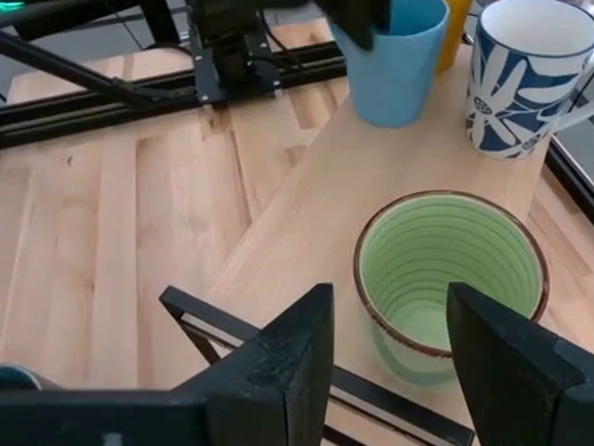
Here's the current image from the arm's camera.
Q1. Would pushing the green mug at pixel [442, 239] to the left, as seen from the camera, move it toward the white blue-patterned mug at pixel [542, 35]? Return JSON.
A1. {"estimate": "no"}

Q2. Between the white blue-patterned mug at pixel [542, 35] and the image centre, which has the larger pixel x-coordinate, the object or the centre? Return JSON.
A2. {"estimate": "the object"}

Q3. If you rotated this photo by 180 degrees, would the white blue-patterned mug at pixel [542, 35] be the lower of the two, compared with the green mug at pixel [442, 239]? Return JSON.
A3. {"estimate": "yes"}

Q4. Reading the image line by line, starting at the top like a page of text, which of the white blue-patterned mug at pixel [542, 35] or the green mug at pixel [442, 239] comes earlier? Return JSON.
A4. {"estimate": "the white blue-patterned mug"}

